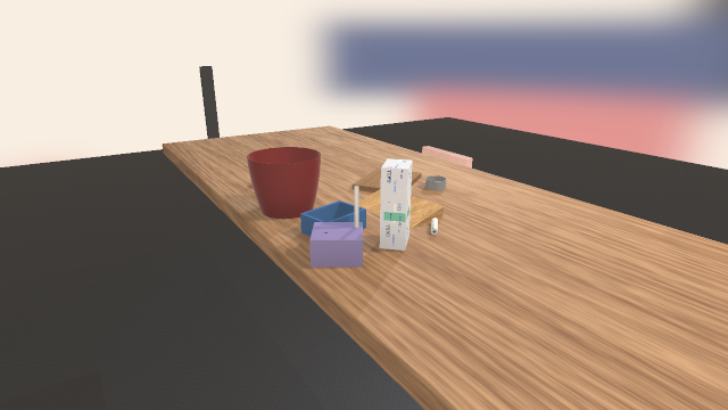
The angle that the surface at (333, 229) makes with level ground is 0 degrees.
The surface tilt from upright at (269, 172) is 4 degrees.
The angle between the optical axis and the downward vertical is 70 degrees.
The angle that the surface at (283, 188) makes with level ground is 81 degrees.
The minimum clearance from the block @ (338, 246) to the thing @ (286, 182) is 107 millimeters.
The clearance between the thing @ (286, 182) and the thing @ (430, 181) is 228 millimeters.
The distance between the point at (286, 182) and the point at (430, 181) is 304 millimeters.
